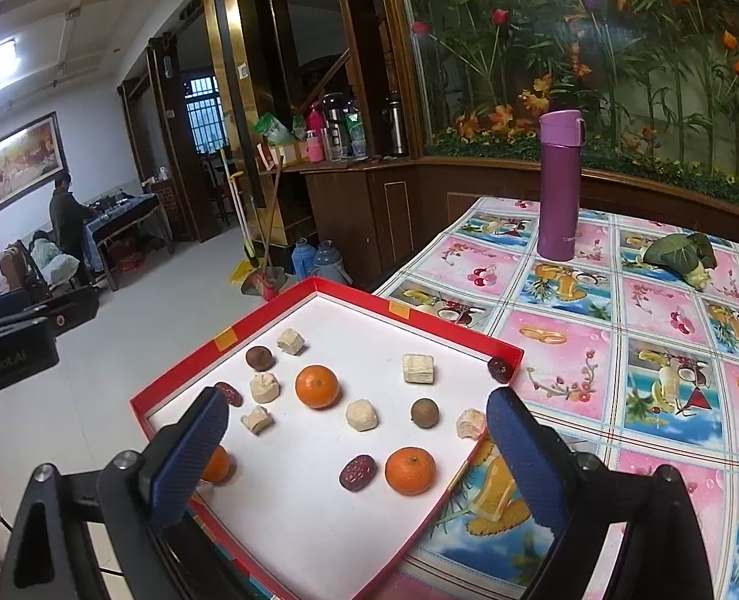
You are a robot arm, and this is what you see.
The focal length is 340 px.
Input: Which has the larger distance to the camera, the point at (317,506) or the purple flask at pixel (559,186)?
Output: It's the purple flask at pixel (559,186).
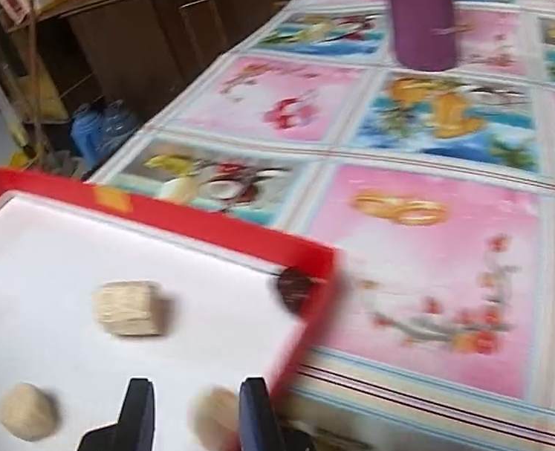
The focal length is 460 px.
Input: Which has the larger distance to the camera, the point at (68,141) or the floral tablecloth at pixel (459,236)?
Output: It's the point at (68,141).
